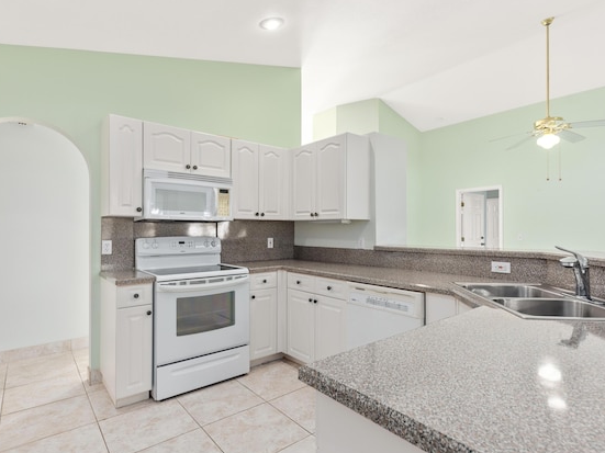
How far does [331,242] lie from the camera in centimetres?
358

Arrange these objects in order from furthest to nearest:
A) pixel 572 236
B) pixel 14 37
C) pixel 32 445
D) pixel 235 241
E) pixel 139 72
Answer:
pixel 572 236
pixel 235 241
pixel 139 72
pixel 14 37
pixel 32 445

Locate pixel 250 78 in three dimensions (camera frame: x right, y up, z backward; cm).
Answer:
(-54, 155, -364)

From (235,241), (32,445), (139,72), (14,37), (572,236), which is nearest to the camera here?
(32,445)

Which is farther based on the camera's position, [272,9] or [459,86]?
[459,86]

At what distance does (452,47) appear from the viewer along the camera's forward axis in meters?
3.87

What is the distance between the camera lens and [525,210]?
5.96 metres

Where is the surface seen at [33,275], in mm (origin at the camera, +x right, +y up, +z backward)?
(-2502, -461, -3205)

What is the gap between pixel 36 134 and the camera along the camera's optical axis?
3.20 meters

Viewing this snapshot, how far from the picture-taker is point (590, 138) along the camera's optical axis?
5271mm

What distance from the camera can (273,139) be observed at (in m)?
3.83

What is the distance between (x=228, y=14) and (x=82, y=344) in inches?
132

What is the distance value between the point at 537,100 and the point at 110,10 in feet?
20.4

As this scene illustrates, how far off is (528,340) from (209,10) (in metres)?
2.75

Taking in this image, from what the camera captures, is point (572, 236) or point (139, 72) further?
point (572, 236)

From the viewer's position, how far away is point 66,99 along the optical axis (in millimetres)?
2669

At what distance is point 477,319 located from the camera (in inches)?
51.2

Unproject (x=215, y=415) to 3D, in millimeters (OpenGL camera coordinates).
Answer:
(-570, -1240, -2266)

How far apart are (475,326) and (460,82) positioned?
540 centimetres

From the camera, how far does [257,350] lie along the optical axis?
2998mm

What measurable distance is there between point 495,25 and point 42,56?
4029mm

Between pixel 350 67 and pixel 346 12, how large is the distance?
141cm

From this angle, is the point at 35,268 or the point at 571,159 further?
the point at 571,159
